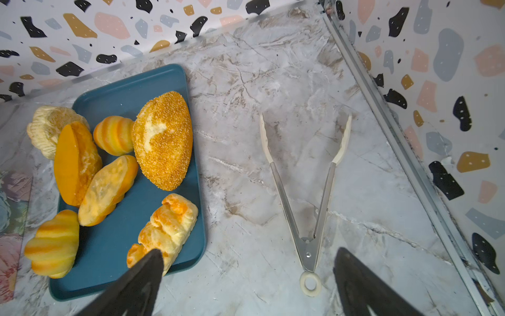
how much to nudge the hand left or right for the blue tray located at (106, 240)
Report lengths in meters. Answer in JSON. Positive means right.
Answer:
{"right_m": -0.238}
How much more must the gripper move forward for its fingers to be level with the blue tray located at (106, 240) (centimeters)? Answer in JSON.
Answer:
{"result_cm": 14.8}
